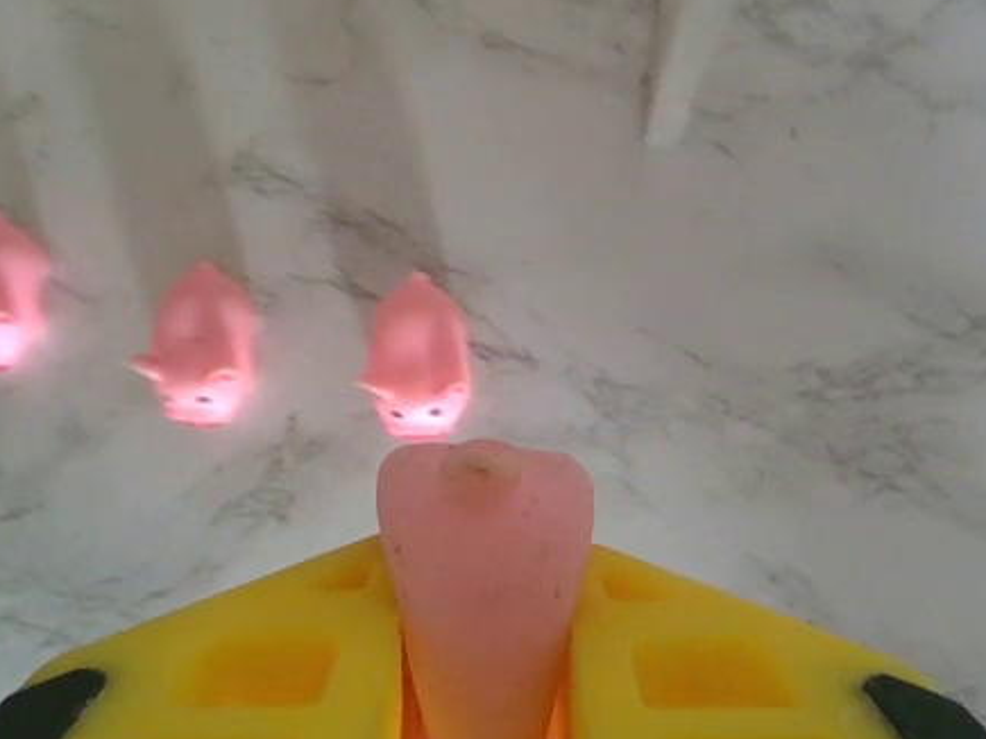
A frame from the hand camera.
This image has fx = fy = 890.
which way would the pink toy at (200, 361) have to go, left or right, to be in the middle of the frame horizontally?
right
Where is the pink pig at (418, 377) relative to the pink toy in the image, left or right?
right
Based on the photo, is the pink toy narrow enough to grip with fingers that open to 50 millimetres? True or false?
True.
